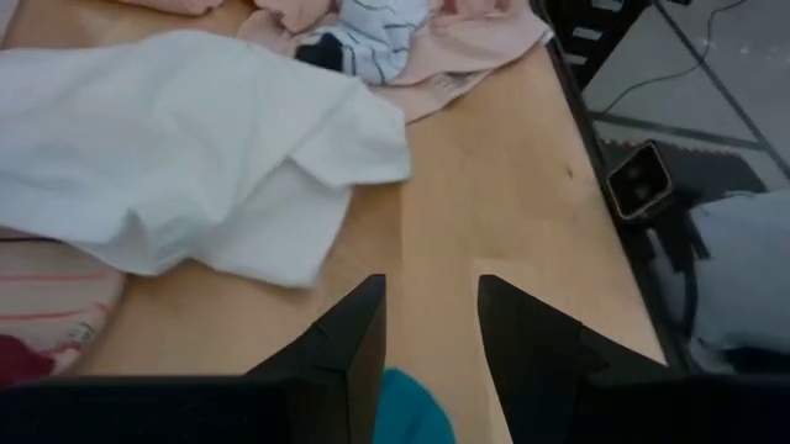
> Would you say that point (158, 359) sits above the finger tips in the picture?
Nope
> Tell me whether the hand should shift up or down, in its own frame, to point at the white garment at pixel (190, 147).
up
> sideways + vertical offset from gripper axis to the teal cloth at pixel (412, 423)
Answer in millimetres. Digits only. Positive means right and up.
(-4, -80)
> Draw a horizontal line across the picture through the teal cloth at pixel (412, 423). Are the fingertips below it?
Nope
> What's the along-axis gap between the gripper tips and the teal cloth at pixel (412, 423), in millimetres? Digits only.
33
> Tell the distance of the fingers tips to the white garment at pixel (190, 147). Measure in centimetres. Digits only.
15.0
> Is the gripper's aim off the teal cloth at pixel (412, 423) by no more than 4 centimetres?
Nope
